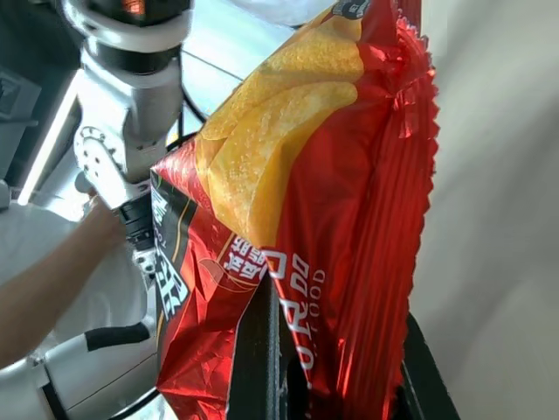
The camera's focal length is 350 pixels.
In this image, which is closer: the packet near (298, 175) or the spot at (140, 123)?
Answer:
It looks like the packet near (298, 175) is nearer.
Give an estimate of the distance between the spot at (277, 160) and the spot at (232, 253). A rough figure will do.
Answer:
Approximately 3 centimetres.
